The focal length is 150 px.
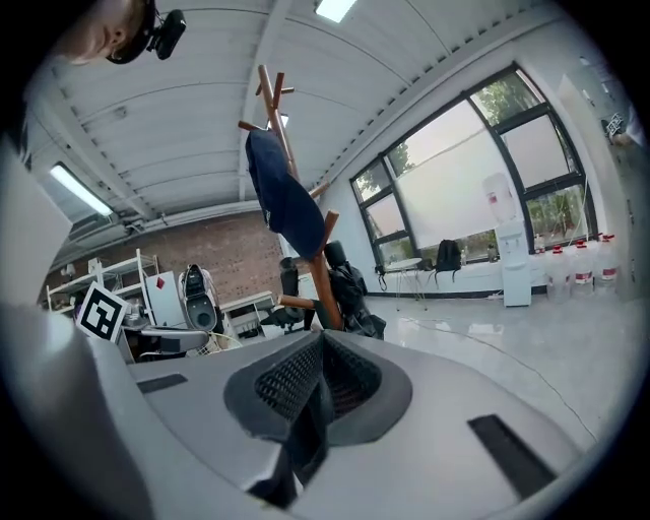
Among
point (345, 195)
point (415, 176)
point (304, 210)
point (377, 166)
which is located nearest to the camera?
point (304, 210)

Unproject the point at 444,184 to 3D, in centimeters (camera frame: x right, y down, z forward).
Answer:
(167.2, -104.5, 171.9)

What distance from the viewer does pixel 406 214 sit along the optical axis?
2.315 metres

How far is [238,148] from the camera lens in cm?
171.6

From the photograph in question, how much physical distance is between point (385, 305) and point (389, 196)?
1898 millimetres

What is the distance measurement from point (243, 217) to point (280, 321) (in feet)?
7.727

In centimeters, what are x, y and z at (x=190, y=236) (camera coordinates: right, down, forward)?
(-263.5, -43.6, 240.8)

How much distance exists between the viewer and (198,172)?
69.41 inches

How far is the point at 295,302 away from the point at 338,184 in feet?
11.355

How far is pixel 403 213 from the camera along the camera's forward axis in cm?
233.2

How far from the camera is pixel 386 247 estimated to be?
9.343 ft

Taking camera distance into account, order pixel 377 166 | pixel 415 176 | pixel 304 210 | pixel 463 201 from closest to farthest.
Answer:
1. pixel 304 210
2. pixel 463 201
3. pixel 415 176
4. pixel 377 166

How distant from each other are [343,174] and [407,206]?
1.511 m

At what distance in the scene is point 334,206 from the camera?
11.429 ft

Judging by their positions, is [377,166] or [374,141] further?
[377,166]

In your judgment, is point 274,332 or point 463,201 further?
point 274,332

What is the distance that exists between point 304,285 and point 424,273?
6.611ft

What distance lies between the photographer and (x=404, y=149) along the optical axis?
79.67 inches

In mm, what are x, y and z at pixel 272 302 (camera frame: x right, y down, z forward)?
(-902, 747, 2488)

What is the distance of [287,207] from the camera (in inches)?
9.40

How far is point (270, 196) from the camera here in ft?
0.751

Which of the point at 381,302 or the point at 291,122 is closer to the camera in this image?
the point at 291,122

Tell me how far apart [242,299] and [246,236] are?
1275mm
